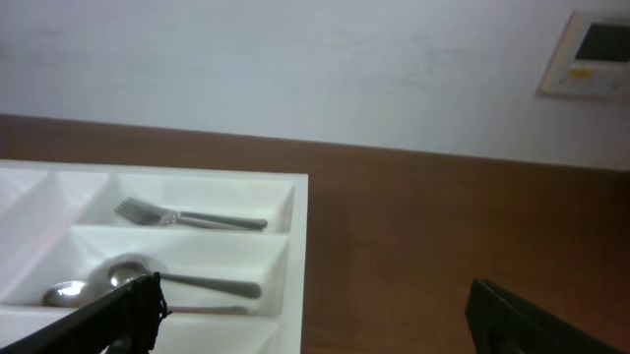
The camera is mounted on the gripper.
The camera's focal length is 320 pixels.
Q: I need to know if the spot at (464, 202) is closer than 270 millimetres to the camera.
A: No.
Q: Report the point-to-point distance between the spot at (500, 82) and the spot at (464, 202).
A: About 228 millimetres apart.
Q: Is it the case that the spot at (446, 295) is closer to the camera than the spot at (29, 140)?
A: Yes.
